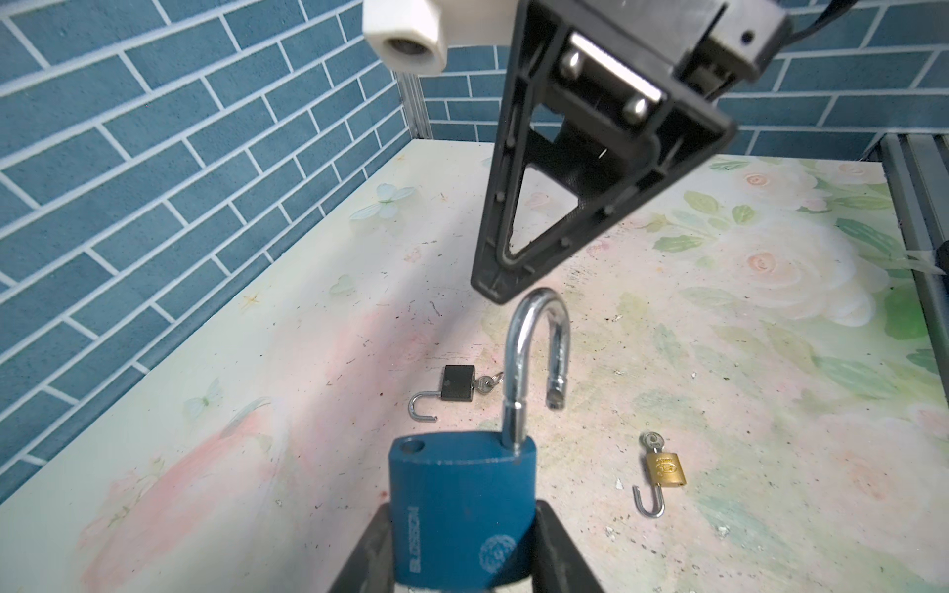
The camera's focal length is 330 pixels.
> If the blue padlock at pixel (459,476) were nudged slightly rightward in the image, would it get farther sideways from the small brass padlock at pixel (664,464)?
no
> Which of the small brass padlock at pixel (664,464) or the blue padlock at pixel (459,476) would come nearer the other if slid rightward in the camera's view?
the blue padlock
